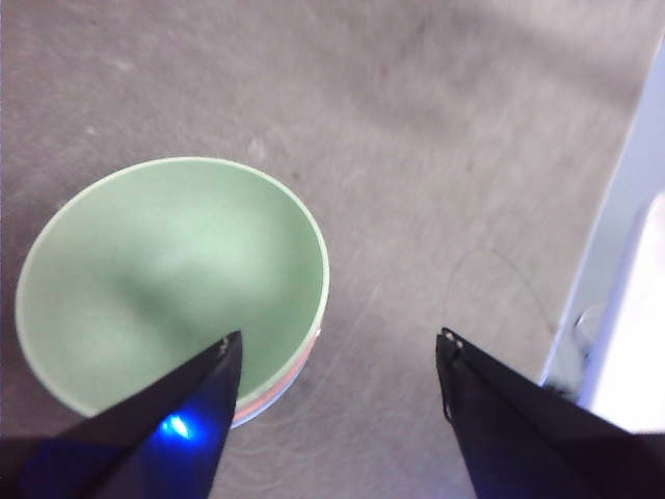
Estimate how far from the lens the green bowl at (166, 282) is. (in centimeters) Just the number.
29.9
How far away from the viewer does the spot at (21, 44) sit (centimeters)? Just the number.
42.8
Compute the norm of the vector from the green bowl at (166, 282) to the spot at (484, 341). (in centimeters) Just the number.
24.1
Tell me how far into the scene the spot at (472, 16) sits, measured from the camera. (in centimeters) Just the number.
55.5
